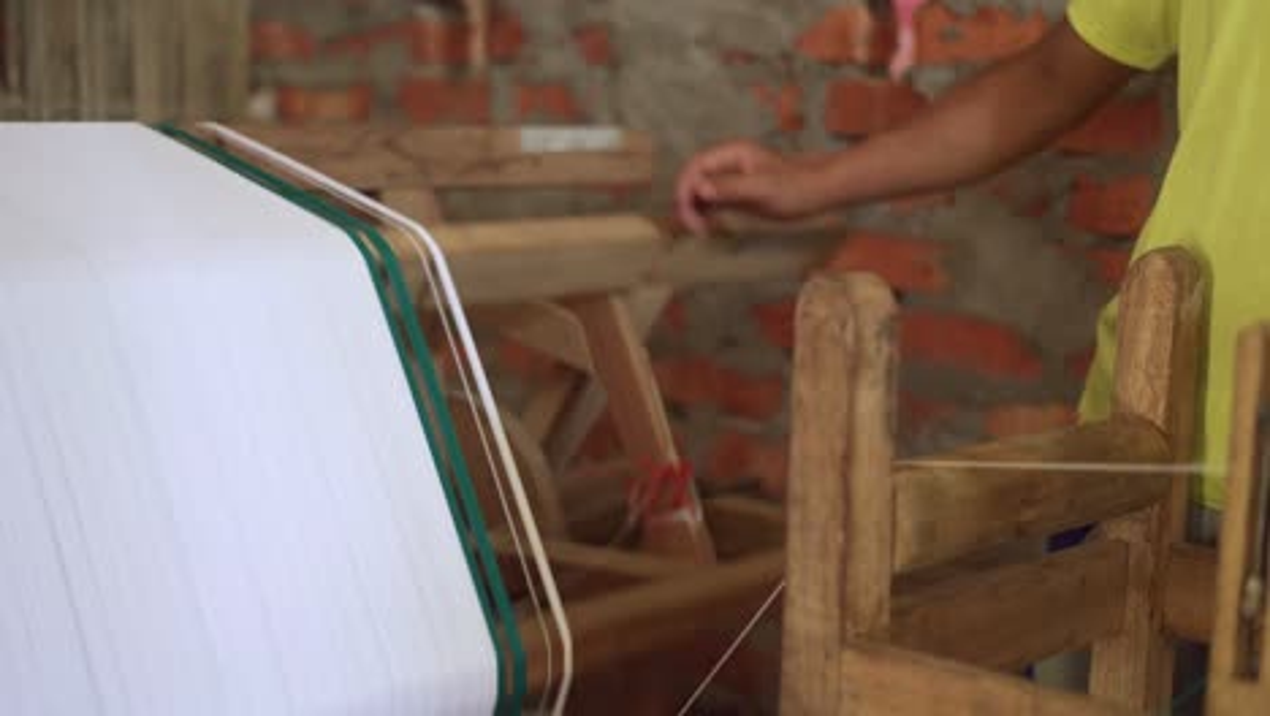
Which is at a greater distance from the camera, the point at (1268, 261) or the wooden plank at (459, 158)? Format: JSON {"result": "wooden plank at (459, 158)"}
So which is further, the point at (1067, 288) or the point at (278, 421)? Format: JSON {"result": "point at (1067, 288)"}
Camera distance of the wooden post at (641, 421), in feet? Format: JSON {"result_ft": 11.1}
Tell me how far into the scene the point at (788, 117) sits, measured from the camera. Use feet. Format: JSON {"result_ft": 12.7}
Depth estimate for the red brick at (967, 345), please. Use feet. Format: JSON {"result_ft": 12.2}
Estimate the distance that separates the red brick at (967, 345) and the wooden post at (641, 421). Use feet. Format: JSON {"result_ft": 1.9}
